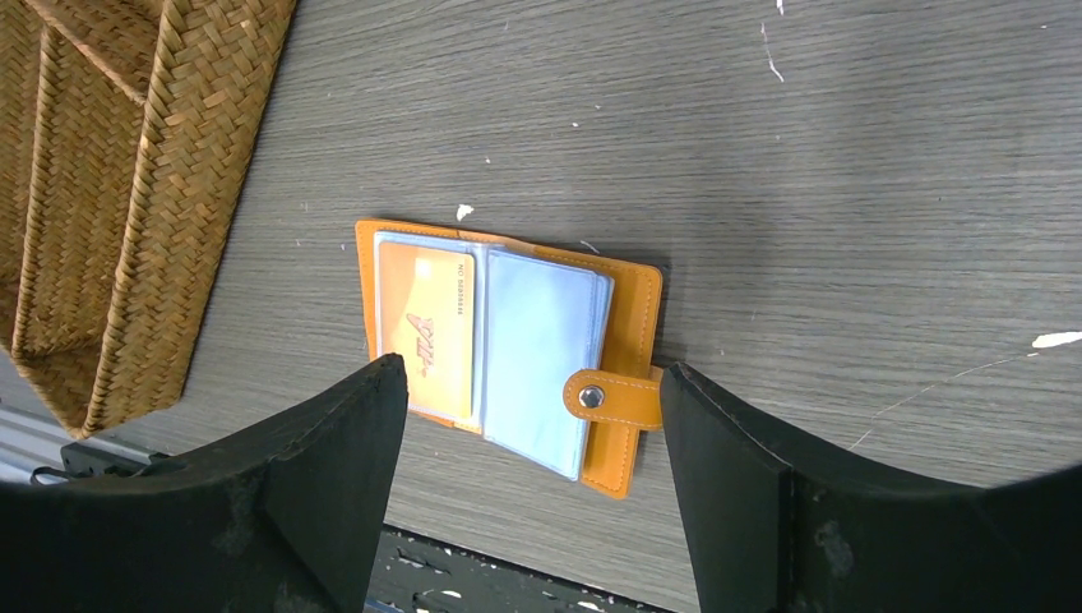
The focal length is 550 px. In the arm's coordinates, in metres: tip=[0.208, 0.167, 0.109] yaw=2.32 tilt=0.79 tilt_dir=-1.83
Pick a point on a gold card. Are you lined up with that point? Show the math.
Gold card: pixel (426, 275)
Where the gripper would land if lowered vertically: (633, 308)
Error right in the image ≈ -0.105 m
Error up in the image ≈ 0.003 m
Image right, in the arm's axes = (cos(yaw), sin(yaw)) = (cos(2.32), sin(2.32)) = (-0.681, 0.732)
Image up, in the arm's axes = (-sin(yaw), cos(yaw)) = (-0.732, -0.681)
Move = error right × image right + error up × image up = -0.105 × (-0.681, 0.732) + 0.003 × (-0.732, -0.681) = (0.069, -0.079) m
Target = tip + move = (0.208, 0.167) + (0.069, -0.079) = (0.277, 0.088) m
Distance to move = √(0.069² + (-0.079)²) = 0.105 m
Lined up (within 0.02 m)? 0.105 ≥ 0.02, so no
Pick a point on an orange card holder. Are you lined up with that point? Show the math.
Orange card holder: pixel (610, 395)
Where the gripper would land if lowered vertically: (633, 308)
Error right in the image ≈ -0.002 m
Error up in the image ≈ -0.032 m
Image right, in the arm's axes = (cos(yaw), sin(yaw)) = (cos(2.32), sin(2.32)) = (-0.681, 0.732)
Image up, in the arm's axes = (-sin(yaw), cos(yaw)) = (-0.732, -0.681)
Move = error right × image right + error up × image up = -0.002 × (-0.681, 0.732) + (-0.032) × (-0.732, -0.681) = (0.025, 0.020) m
Target = tip + move = (0.208, 0.167) + (0.025, 0.020) = (0.233, 0.187) m
Distance to move = √(0.025² + 0.020²) = 0.032 m
Lined up (within 0.02 m)? 0.032 ≥ 0.02, so no
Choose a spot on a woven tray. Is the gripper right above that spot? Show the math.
Woven tray: pixel (137, 75)
Where the gripper would land if lowered vertically: (633, 308)
Error right in the image ≈ -0.237 m
Error up in the image ≈ 0.096 m
Image right, in the arm's axes = (cos(yaw), sin(yaw)) = (cos(2.32), sin(2.32)) = (-0.681, 0.732)
Image up, in the arm's axes = (-sin(yaw), cos(yaw)) = (-0.732, -0.681)
Move = error right × image right + error up × image up = -0.237 × (-0.681, 0.732) + 0.096 × (-0.732, -0.681) = (0.091, -0.239) m
Target = tip + move = (0.208, 0.167) + (0.091, -0.239) = (0.299, -0.072) m
Distance to move = √(0.091² + (-0.239)²) = 0.256 m
Lined up (within 0.02 m)? 0.256 ≥ 0.02, so no
